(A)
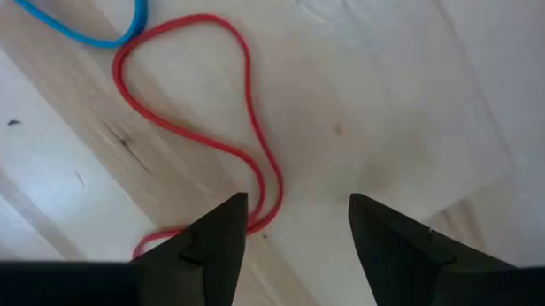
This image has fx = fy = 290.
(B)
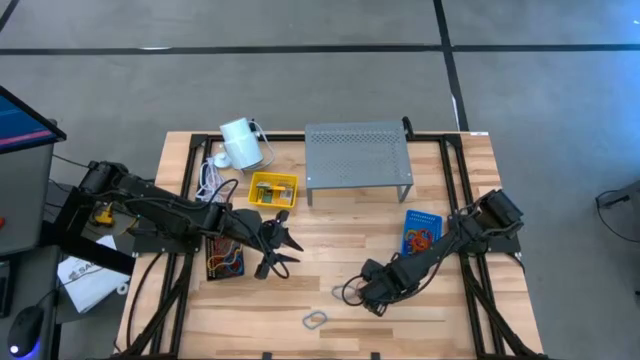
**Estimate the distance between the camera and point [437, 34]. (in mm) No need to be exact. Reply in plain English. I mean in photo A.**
The depth at point [437, 34] is 97 millimetres.

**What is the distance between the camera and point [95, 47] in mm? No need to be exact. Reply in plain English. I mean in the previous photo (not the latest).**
Along the camera's viewing axis, point [95, 47] is 100 millimetres out.

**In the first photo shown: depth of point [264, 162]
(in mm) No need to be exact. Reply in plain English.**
Point [264, 162] sits 111 millimetres from the camera.

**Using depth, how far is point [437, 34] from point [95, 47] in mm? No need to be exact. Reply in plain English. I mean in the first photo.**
Point [95, 47] lies at a distance from point [437, 34] of about 118 millimetres.

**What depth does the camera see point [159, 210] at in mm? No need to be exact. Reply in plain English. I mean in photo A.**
The distance between the lens and point [159, 210] is 118 millimetres.

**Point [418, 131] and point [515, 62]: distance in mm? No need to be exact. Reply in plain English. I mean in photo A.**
Point [515, 62] lies at a distance from point [418, 131] of about 39 millimetres.

